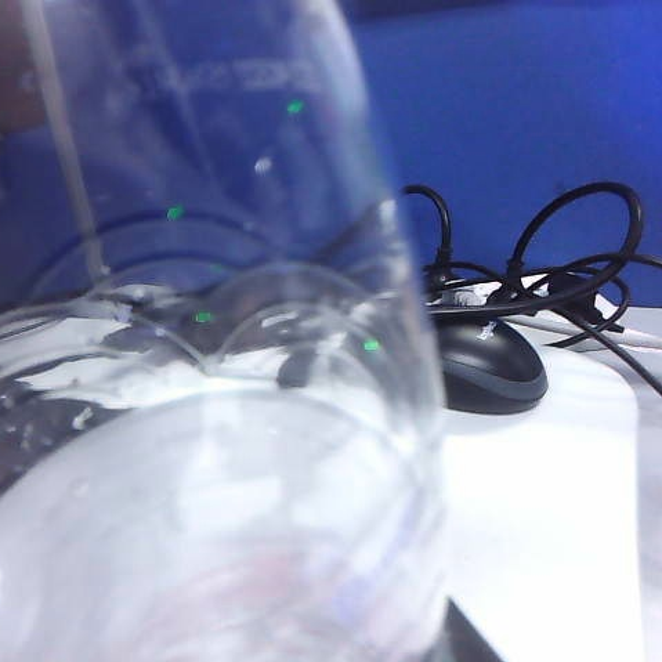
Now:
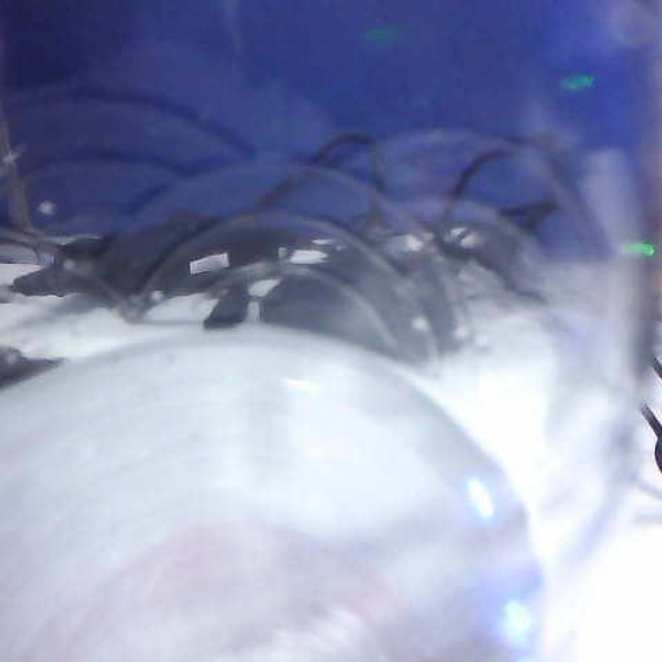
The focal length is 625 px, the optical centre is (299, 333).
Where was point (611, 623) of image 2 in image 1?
out of view
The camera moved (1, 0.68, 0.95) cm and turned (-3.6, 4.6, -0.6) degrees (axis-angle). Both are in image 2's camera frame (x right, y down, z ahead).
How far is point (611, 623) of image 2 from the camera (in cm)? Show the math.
In image 1: out of view, so can't triangulate
Estimated depth ≈ 23.3 cm
